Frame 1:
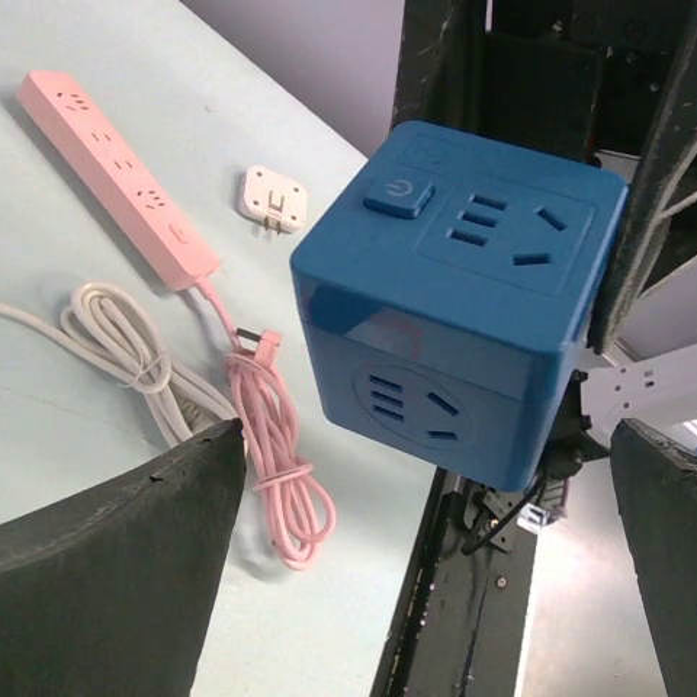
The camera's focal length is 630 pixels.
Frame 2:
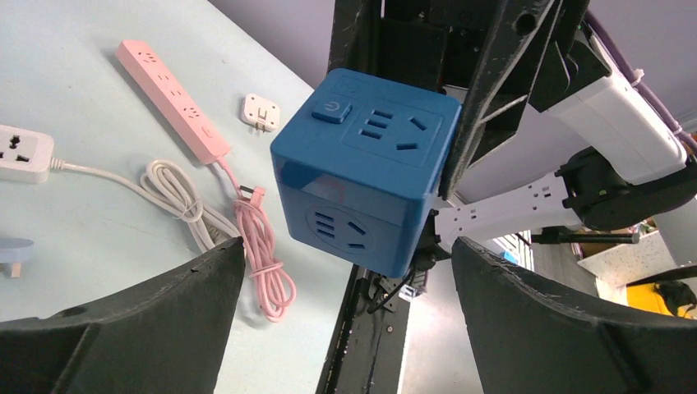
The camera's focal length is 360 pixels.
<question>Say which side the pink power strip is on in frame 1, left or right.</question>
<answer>left</answer>
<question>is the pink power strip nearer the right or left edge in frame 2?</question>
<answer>left</answer>
